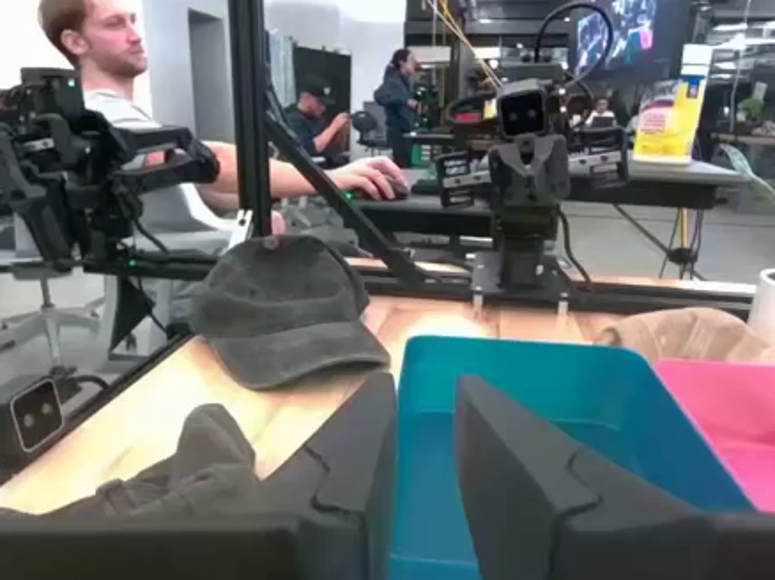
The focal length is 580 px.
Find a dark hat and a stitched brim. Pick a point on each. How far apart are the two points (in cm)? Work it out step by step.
Dark hat: at (278, 303), depth ≈ 59.4 cm
Stitched brim: at (266, 359), depth ≈ 54.4 cm
Offset in the image plane ≈ 5.3 cm
Depth offset = 59.4 − 54.4 = 5.0 cm
Total distance = √(offset in the image plane² + depth offset²) = √(5.3² + 5.0²) = 7.3 cm
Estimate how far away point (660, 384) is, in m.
0.388
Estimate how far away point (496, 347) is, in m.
0.465
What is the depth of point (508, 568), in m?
0.075
